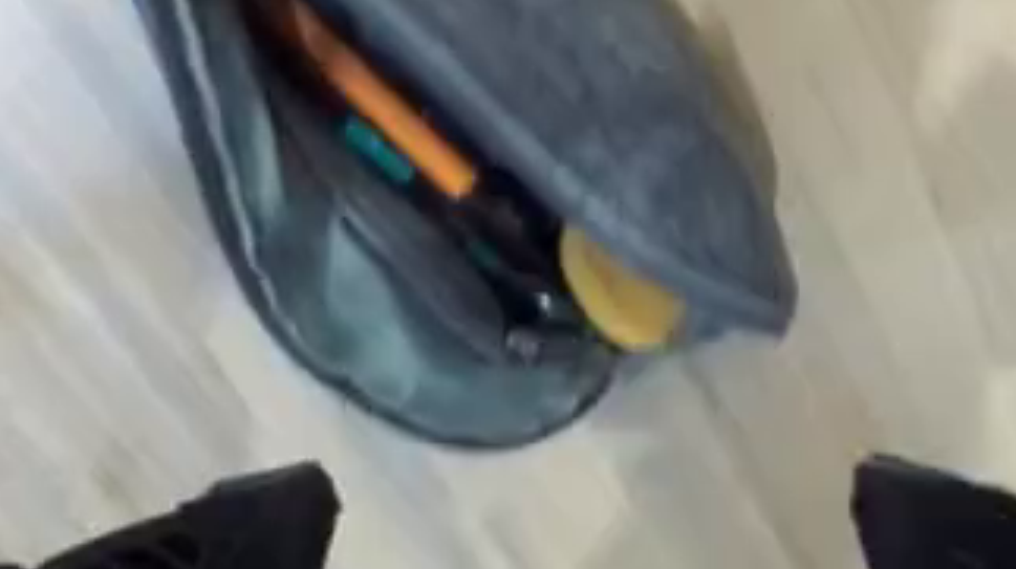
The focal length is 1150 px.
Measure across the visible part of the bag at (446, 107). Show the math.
True size ≈ 12.3 cm
Endpoints: (201, 192), (686, 26)
Apparent size = sqrt((686 - 201)^2 + (192 - 26)^2) = 513 px
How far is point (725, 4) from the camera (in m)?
0.317
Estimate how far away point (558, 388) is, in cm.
32.1
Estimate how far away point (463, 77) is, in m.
0.240
